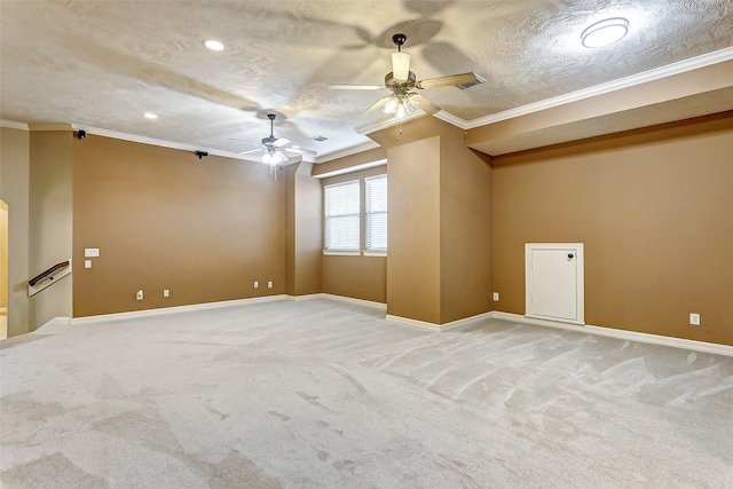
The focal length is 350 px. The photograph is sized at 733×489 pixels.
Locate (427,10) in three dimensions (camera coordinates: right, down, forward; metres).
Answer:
(0.46, -1.76, 2.66)

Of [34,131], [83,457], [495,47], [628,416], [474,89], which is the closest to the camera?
[83,457]

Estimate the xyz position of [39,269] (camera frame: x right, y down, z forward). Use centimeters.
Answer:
(-479, 37, 517)

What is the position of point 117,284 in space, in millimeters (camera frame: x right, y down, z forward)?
(-4034, 649, 5715)

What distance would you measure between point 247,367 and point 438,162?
3487 millimetres

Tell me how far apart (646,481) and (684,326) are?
316 centimetres

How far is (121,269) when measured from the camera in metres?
5.76

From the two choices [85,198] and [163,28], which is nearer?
[163,28]

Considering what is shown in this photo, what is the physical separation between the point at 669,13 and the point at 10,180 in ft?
25.4

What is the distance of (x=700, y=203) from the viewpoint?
3.97 meters

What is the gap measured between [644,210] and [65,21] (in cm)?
616

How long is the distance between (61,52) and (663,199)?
257 inches

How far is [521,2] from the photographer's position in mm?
2588

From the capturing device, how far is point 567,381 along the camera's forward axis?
3096 millimetres

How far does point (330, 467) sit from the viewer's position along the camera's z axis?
1.93m

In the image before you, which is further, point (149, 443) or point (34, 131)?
point (34, 131)

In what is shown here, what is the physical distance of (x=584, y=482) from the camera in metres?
1.81

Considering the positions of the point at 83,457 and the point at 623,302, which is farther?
the point at 623,302

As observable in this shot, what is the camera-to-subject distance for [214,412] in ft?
8.39

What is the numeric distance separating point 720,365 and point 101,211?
26.7ft

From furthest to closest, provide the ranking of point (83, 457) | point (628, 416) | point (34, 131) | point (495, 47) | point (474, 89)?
point (34, 131)
point (474, 89)
point (495, 47)
point (628, 416)
point (83, 457)

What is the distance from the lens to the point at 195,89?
407cm

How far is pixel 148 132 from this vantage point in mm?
5672
